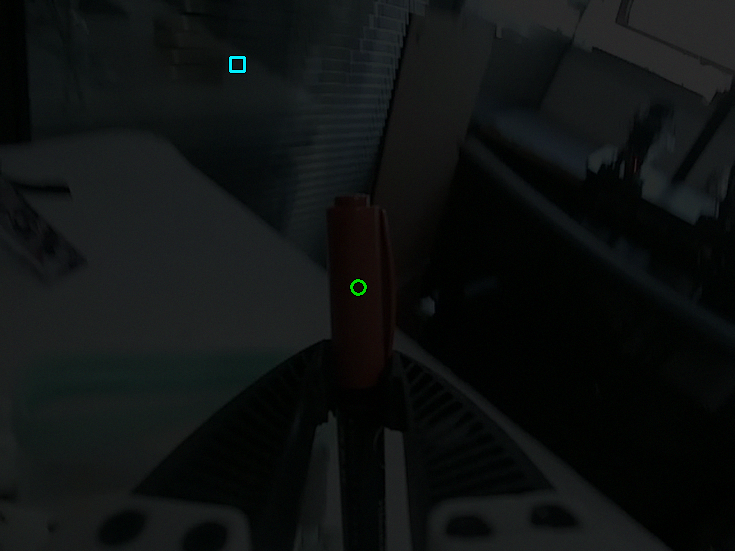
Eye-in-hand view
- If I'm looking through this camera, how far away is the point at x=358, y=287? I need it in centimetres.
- That's 12.4 cm.
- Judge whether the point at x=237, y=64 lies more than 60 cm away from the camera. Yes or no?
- yes
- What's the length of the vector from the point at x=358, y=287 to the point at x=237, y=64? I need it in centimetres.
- I get 88.2 cm.
